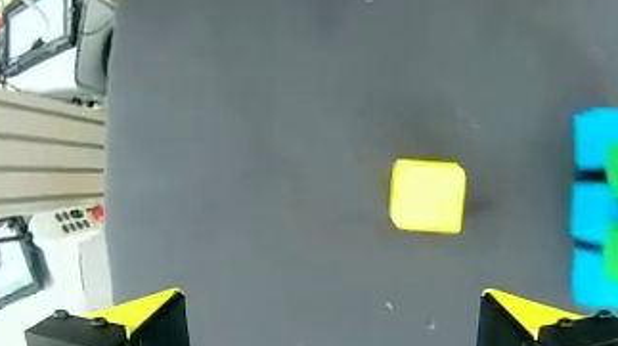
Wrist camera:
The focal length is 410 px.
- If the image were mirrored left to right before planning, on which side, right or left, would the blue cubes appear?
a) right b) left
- b)
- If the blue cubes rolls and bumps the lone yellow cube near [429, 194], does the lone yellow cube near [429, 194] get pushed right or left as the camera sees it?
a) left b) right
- a)
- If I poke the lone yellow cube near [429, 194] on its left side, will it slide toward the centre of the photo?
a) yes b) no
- b)
